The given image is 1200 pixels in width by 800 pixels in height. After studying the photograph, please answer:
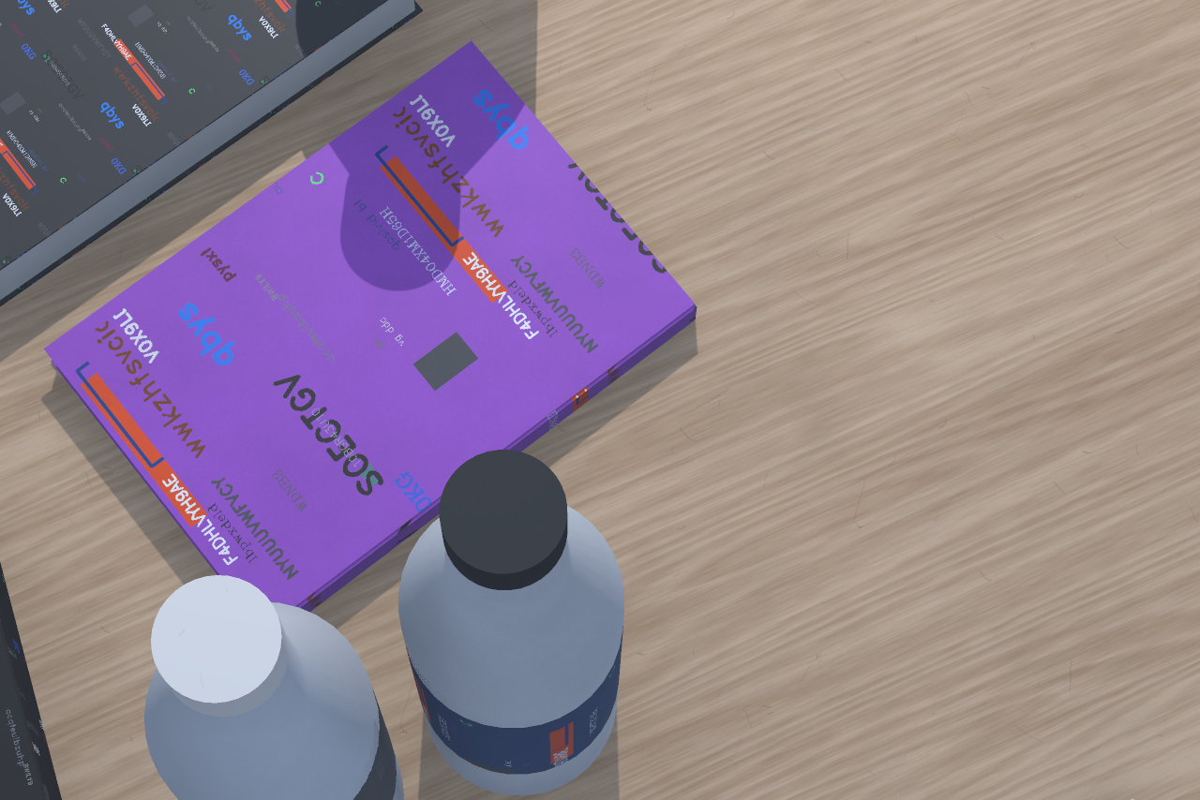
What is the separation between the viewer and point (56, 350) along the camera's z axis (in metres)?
0.90

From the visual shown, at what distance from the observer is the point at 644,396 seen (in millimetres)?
909

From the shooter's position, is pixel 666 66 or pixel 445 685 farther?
pixel 666 66

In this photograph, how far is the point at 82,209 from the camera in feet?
2.95

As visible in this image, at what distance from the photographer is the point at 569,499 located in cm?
89.8

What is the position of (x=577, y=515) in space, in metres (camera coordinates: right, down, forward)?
(-0.006, 0.031, 0.749)

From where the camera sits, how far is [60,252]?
3.005 feet

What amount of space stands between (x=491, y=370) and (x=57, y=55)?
175 millimetres

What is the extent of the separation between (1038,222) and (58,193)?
1.043 ft

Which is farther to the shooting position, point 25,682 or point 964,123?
point 964,123

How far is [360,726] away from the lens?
73.0 cm

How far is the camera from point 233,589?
65.2 centimetres

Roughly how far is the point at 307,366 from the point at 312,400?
11 millimetres

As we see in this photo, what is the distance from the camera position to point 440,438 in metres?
0.89

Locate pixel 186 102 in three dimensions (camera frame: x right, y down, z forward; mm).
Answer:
(-133, -96, 909)

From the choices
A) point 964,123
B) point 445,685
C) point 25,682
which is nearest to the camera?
point 445,685

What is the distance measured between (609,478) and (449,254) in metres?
0.09
